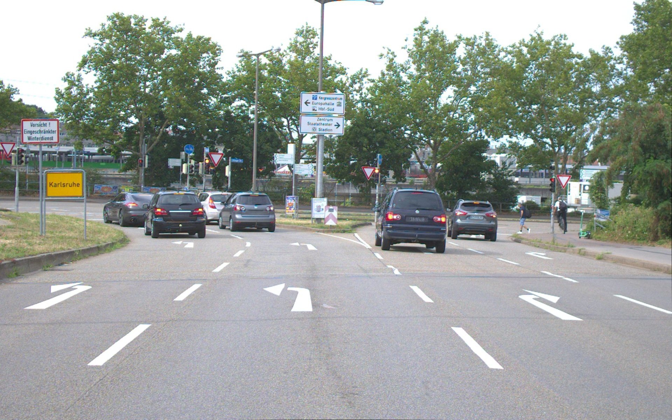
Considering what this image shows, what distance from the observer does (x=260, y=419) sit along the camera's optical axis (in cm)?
774

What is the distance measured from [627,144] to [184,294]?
2896 centimetres

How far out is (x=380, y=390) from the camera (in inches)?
349

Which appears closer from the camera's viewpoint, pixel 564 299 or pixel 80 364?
pixel 80 364

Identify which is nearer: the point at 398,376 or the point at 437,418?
the point at 437,418

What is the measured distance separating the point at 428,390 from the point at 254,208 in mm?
37467

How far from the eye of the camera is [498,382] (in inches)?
372

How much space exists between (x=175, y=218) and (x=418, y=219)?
10.3 meters

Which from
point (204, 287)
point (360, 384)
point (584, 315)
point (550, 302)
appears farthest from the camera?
point (204, 287)

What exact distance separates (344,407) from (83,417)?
177 cm

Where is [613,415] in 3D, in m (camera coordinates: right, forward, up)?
(1.90, 8.16, -1.42)

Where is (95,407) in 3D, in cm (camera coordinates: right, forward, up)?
(-161, 807, -135)

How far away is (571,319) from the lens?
14680 millimetres

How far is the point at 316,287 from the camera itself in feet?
59.7

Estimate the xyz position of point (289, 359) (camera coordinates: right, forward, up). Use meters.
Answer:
(-0.38, 10.38, -1.32)

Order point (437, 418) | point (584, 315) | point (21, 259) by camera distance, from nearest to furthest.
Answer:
point (437, 418)
point (584, 315)
point (21, 259)

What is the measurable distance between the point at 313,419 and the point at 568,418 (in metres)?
1.71

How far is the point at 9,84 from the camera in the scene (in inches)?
3111

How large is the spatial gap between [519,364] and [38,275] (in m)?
11.6

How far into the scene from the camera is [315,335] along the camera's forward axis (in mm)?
12010

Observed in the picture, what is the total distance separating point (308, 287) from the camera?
716 inches

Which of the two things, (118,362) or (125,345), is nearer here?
(118,362)

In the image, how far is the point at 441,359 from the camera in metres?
10.6
